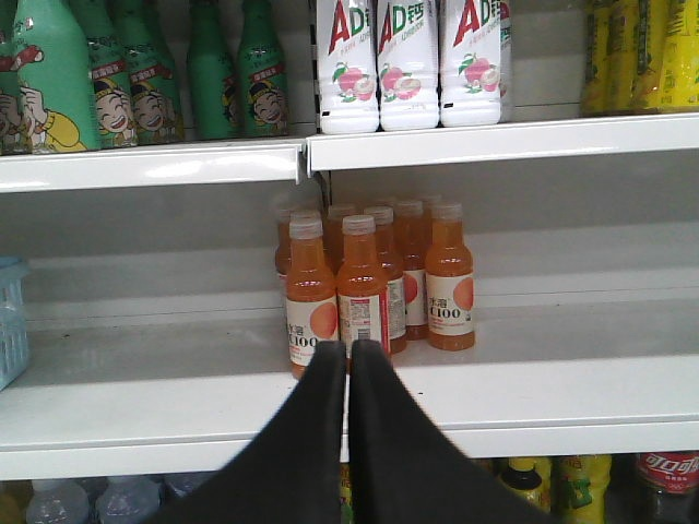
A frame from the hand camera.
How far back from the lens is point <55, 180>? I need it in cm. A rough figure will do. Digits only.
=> 49
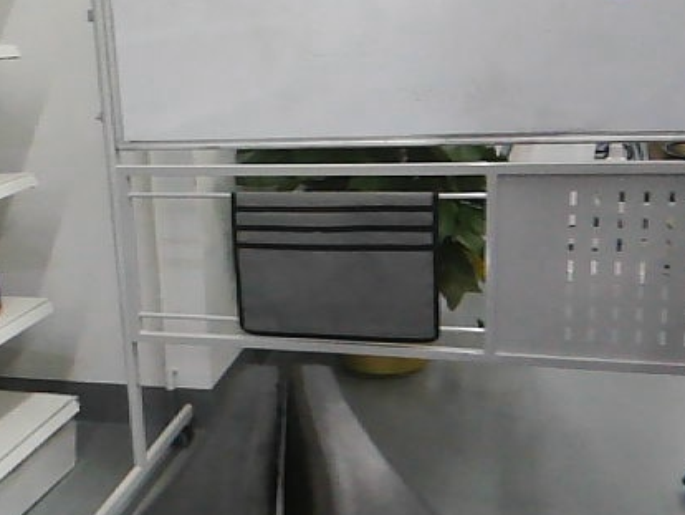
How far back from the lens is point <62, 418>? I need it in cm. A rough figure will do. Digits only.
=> 194
